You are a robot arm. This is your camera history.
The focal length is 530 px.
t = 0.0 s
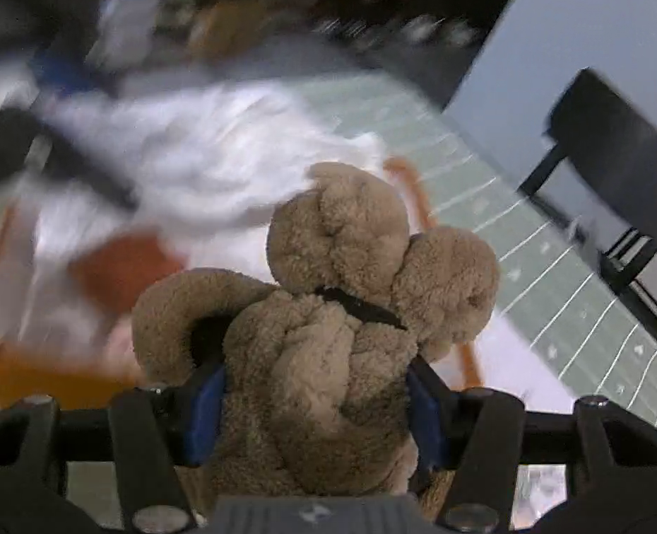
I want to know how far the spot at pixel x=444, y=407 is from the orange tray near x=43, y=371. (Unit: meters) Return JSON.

{"value_m": 0.208}

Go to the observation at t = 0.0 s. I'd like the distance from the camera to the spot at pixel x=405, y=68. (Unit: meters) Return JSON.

{"value_m": 2.572}

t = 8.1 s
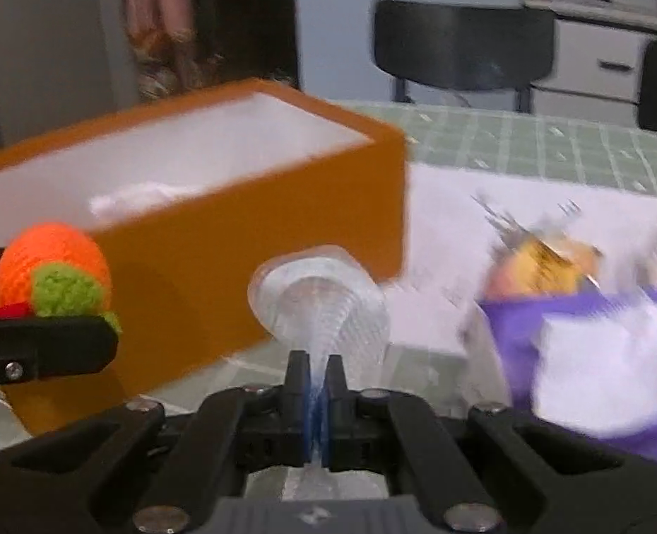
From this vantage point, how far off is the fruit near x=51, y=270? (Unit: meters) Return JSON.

{"value_m": 0.141}

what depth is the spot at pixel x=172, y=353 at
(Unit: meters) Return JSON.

{"value_m": 0.306}

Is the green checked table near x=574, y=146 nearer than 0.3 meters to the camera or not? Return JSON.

{"value": false}

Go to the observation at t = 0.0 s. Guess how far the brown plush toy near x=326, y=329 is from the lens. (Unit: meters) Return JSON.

{"value_m": 0.132}

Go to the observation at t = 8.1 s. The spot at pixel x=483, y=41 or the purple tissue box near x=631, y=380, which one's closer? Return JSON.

{"value": "purple tissue box near x=631, y=380"}

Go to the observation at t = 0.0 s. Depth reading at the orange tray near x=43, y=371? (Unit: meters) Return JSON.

{"value_m": 0.229}

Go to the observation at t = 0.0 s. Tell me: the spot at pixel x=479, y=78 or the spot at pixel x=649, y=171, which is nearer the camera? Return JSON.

{"value": "spot at pixel x=649, y=171"}

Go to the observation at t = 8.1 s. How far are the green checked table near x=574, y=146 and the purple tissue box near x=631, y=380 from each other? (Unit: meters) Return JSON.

{"value_m": 0.495}

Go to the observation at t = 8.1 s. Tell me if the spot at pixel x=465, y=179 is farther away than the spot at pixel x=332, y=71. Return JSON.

{"value": false}

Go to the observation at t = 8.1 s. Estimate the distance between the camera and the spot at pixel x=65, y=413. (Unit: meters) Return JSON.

{"value_m": 0.276}

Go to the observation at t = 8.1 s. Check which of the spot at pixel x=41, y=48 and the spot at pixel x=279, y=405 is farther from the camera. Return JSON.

{"value": "spot at pixel x=41, y=48"}

